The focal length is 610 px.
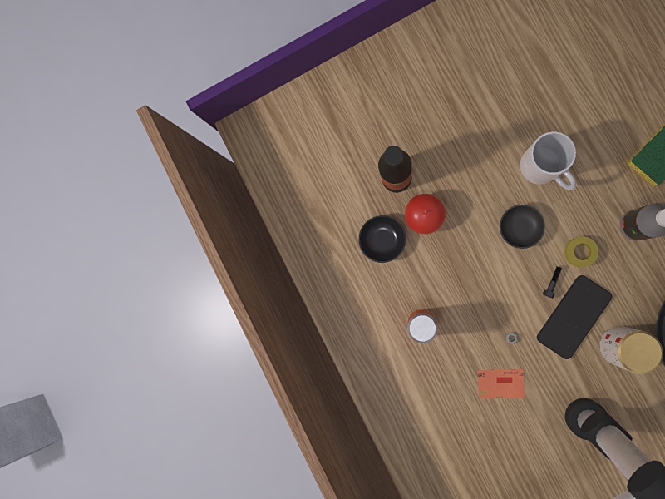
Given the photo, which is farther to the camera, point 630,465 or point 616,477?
point 616,477

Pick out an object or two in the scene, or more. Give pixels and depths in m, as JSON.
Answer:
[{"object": "bolt", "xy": [553, 284], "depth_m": 1.160}, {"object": "bowl", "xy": [381, 239], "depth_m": 1.216}, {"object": "card", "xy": [500, 383], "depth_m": 1.177}]

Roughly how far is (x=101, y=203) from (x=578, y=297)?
1571 mm

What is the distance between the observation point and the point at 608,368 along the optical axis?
115.4 cm

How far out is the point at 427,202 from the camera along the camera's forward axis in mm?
1144

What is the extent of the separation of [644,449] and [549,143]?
1.961 ft

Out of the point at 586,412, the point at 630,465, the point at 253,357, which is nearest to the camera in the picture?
the point at 630,465

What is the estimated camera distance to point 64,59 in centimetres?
212.0

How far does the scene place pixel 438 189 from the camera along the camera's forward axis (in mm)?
1211

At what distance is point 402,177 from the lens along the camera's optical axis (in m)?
1.08

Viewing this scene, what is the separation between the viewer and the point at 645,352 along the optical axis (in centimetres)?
104.4

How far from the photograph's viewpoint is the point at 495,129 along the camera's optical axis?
120.3 cm

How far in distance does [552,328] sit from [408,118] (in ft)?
1.62

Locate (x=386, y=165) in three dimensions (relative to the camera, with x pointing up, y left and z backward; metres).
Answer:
(0.145, -0.092, -1.047)

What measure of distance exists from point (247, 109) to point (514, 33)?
55.6cm

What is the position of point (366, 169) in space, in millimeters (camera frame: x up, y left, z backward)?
(162, -70, -1231)

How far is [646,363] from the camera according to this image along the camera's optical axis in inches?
41.04

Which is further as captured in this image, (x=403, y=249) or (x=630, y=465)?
(x=403, y=249)
